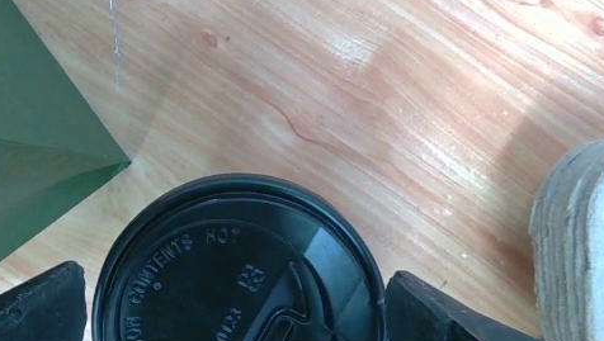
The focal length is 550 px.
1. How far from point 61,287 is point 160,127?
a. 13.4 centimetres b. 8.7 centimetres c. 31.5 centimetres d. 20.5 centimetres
a. 13.4 centimetres
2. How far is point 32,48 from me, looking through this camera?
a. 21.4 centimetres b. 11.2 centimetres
a. 21.4 centimetres
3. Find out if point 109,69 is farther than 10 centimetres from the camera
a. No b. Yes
b. Yes
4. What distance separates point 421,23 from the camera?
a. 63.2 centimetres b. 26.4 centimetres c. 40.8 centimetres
b. 26.4 centimetres
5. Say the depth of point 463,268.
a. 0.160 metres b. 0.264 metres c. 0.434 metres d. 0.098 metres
b. 0.264 metres
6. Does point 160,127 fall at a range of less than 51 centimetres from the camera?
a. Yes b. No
a. Yes
